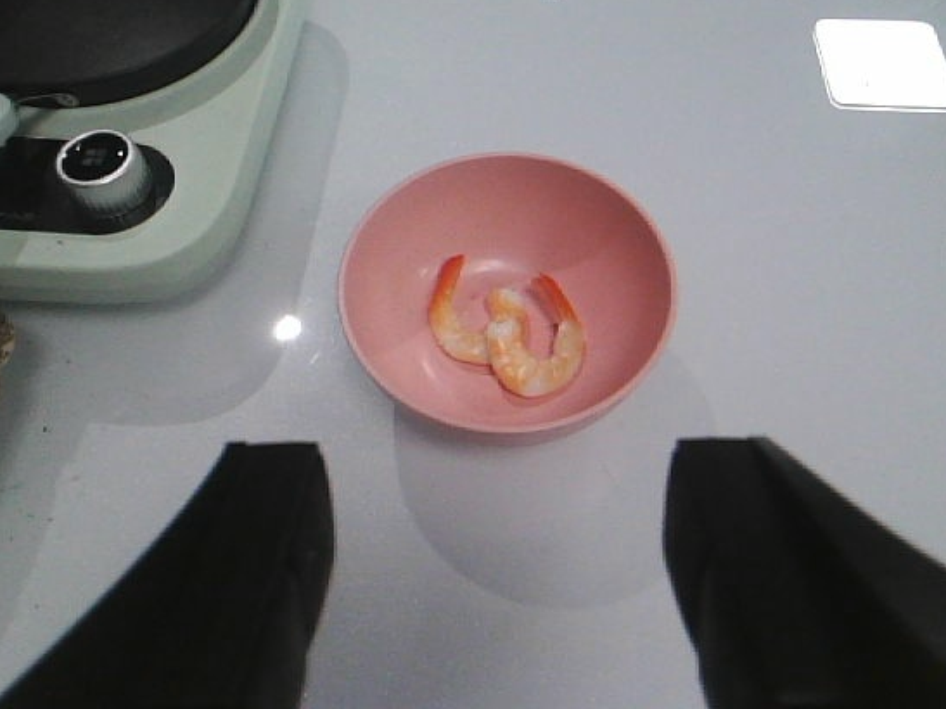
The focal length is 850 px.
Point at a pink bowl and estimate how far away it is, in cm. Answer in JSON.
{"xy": [524, 217], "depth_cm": 39.2}
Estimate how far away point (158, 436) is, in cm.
36.8
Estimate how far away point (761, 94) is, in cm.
48.2
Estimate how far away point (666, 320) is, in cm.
32.6
